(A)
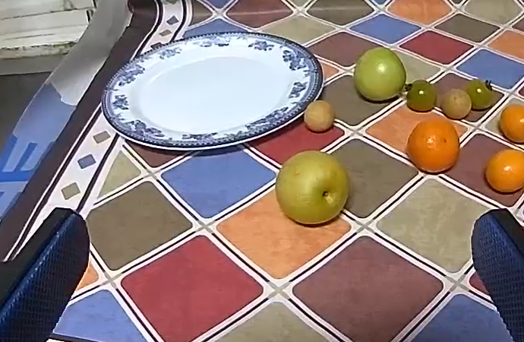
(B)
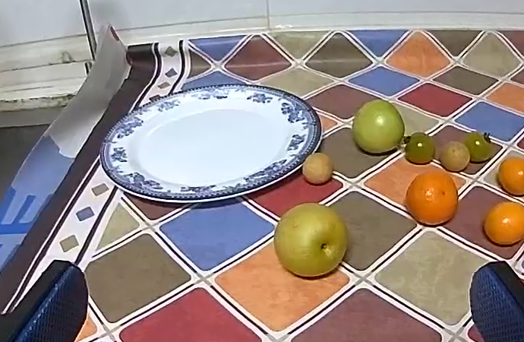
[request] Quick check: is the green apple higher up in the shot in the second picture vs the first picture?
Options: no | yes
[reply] no
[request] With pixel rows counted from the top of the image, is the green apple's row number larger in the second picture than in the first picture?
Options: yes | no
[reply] yes
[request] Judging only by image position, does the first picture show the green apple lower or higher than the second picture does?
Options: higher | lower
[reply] higher
